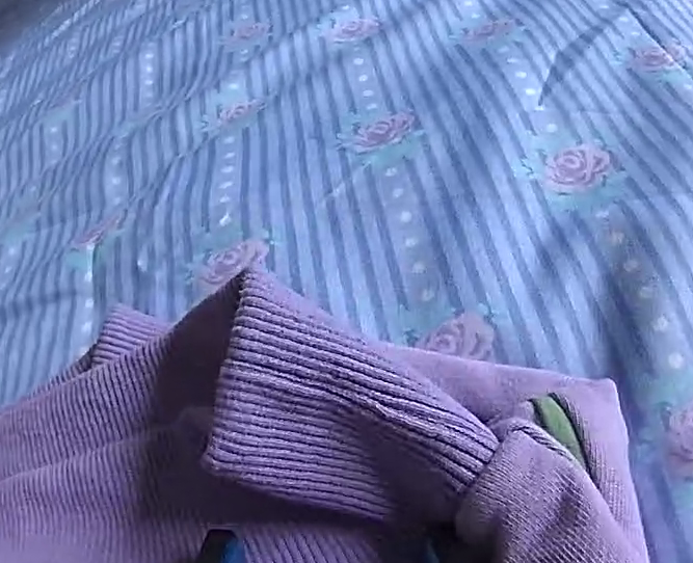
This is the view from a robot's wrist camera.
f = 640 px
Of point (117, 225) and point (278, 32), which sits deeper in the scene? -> point (278, 32)
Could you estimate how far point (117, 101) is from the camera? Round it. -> approximately 30 cm
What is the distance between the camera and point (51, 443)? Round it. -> approximately 15 cm
